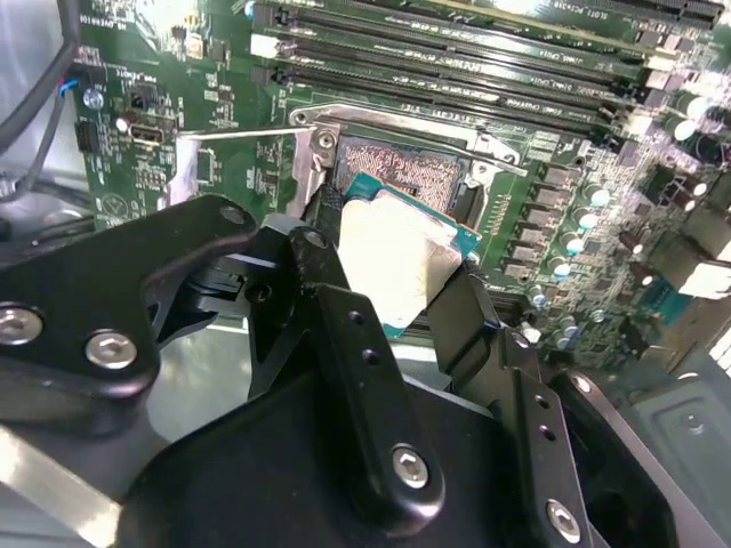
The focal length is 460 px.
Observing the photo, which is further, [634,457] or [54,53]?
[54,53]

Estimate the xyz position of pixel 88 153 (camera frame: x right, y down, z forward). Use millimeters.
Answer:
(-125, -54, 204)

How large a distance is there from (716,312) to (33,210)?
0.352 meters

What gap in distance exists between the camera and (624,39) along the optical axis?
0.174 m

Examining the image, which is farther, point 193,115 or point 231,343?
point 231,343

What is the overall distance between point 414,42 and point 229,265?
0.413 feet

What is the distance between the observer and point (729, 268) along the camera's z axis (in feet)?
0.658

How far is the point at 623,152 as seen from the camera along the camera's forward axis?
0.596ft

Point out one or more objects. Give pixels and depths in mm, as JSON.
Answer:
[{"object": "cpu", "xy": [394, 263], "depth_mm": 145}]

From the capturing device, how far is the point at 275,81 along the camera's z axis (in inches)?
6.76

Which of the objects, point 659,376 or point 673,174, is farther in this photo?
point 659,376

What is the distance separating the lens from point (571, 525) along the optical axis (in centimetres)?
6.6

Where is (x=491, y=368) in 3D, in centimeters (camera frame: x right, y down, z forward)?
(3.1, 2.4, 11.1)

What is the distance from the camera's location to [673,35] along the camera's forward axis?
0.172 metres

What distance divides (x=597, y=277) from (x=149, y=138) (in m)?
0.228

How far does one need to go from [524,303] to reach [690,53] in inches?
5.10

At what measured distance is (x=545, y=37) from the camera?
173 millimetres

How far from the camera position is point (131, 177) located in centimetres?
21.1
